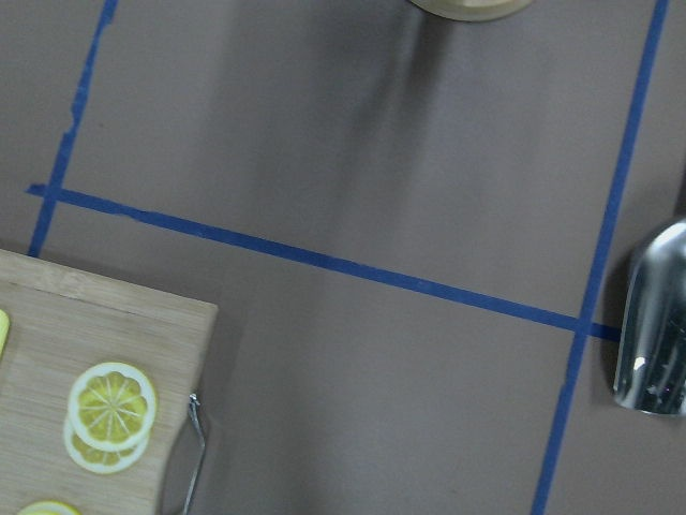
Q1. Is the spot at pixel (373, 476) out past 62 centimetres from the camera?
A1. No.

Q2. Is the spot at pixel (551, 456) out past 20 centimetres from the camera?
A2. Yes.

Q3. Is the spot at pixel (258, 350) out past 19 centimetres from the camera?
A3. Yes.

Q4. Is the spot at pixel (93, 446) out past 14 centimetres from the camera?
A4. Yes.

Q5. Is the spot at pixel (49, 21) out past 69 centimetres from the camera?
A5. No.

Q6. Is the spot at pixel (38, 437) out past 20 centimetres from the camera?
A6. Yes.

